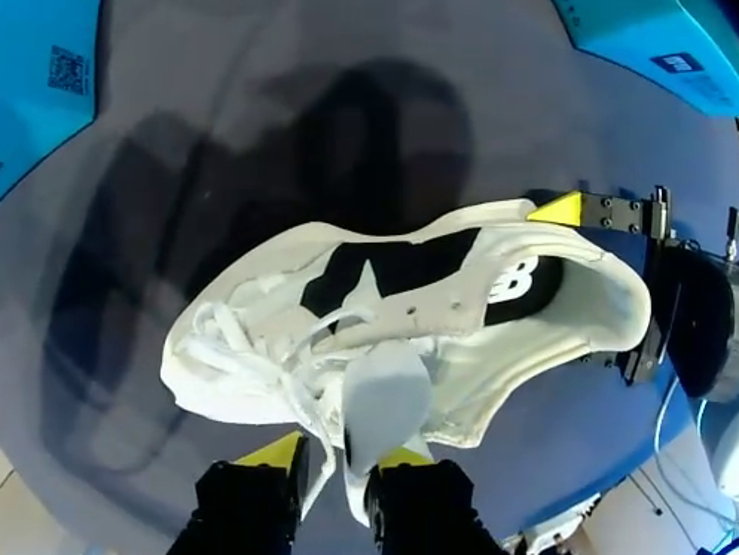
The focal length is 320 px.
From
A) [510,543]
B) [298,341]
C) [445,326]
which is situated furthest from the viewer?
[510,543]

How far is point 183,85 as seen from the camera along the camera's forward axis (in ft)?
0.535

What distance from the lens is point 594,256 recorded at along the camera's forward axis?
0.129 m

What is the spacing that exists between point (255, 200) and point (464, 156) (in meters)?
0.144

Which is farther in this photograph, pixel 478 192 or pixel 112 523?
pixel 112 523

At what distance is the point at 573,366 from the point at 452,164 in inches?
8.90

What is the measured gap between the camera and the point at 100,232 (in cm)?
17.8

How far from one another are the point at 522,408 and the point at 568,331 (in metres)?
0.147

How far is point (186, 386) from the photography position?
0.157 m

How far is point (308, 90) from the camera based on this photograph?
17.8 centimetres

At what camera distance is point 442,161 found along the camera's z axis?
0.656 ft

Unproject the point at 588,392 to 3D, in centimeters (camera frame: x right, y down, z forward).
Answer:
(25.0, 11.7, 27.3)

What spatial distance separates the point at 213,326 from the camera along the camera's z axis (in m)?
0.133

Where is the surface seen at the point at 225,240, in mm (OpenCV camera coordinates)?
(-96, -27, 196)

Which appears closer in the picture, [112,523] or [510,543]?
[112,523]

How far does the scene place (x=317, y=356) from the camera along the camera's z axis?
0.430 feet

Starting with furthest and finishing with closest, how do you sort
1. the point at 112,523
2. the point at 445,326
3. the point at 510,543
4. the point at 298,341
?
the point at 510,543 → the point at 112,523 → the point at 298,341 → the point at 445,326

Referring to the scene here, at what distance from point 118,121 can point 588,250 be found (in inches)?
12.42

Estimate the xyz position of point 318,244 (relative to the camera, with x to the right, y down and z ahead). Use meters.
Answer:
(-0.028, -0.019, 0.177)

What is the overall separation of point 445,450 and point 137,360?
295mm

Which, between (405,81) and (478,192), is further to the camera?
(478,192)

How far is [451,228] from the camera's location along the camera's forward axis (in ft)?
0.655

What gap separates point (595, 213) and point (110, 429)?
1.497 ft
